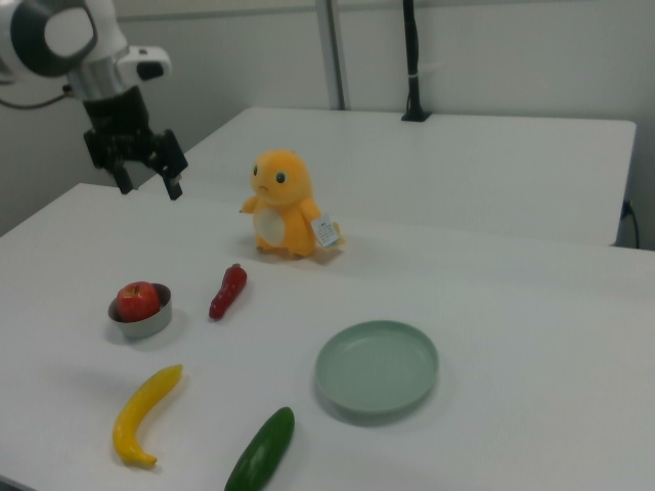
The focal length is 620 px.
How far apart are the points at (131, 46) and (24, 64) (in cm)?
18.2
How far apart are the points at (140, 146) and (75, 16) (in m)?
0.201
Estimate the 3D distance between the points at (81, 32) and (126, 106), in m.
0.125
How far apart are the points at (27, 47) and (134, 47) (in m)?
0.182
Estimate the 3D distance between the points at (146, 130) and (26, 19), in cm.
22.1
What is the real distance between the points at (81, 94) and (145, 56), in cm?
9.5
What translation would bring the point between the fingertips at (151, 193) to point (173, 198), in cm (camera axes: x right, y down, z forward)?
3.9, 1.0, -3.0
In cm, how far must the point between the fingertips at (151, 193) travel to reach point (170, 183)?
5.8
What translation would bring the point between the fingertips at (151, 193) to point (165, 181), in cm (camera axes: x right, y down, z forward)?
3.2, -1.3, -4.7
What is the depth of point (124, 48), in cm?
78.6
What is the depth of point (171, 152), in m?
0.845
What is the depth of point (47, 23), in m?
0.663
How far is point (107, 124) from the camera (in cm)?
81.5
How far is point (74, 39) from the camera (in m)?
0.695
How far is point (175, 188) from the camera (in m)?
0.883
